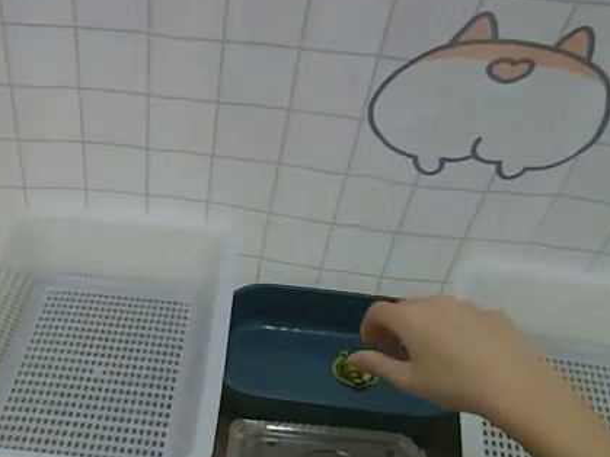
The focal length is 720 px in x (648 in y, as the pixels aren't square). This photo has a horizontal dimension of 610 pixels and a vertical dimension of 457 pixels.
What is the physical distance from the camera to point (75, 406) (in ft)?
2.35

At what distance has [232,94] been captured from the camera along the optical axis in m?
0.71

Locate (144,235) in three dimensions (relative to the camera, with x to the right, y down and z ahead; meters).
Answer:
(-0.188, 0.009, 0.829)

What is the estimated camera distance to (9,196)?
80.7 centimetres

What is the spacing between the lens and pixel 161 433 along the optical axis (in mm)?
714

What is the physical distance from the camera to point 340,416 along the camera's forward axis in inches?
28.50

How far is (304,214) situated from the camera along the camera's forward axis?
80.4cm

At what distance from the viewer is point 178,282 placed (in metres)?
0.85

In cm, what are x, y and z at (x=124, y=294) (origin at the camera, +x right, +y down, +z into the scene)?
(-21.9, 8.9, 85.1)

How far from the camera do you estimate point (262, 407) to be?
730mm

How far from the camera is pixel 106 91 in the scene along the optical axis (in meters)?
0.71

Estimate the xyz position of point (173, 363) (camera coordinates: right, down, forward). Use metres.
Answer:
(-0.146, 0.166, 0.785)
